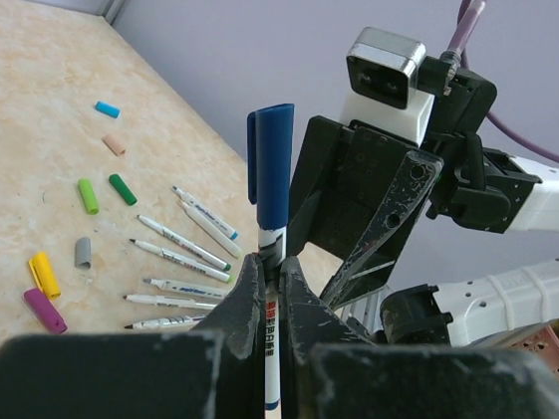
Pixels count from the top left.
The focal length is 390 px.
Between the spot at pixel (335, 183) and the spot at pixel (472, 297), the greater distance from the camera belongs to the spot at pixel (472, 297).
The distance from the camera to the spot at pixel (172, 20) exceeds that to the spot at pixel (1, 110) by 35.9 centimetres.
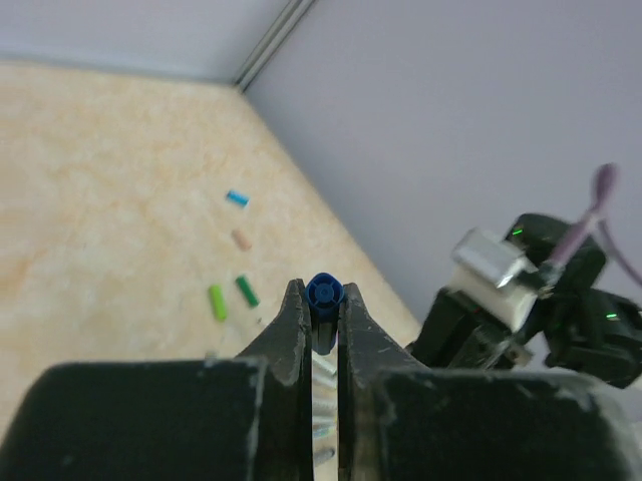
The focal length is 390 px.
Between the spot at pixel (420, 283) and the spot at pixel (595, 26), the greater distance from the camera belongs to the spot at pixel (420, 283).
The distance from the camera to the spot at pixel (182, 128) exceeds that to the spot at pixel (84, 206) by 19.2 centimetres.
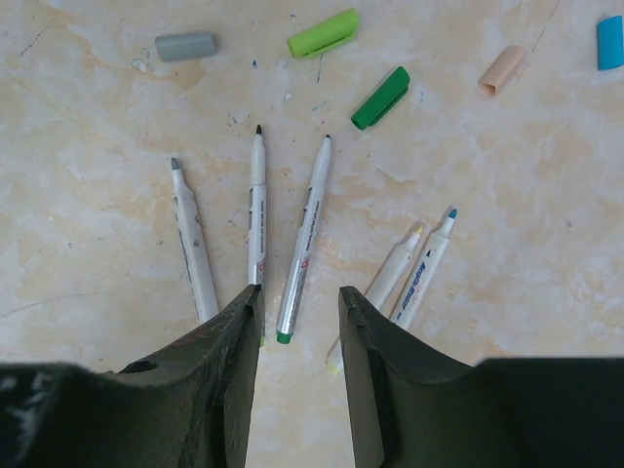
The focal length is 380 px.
Between the spot at pixel (206, 349) and the spot at pixel (441, 266), the greater distance from the camera belongs to the spot at pixel (441, 266).
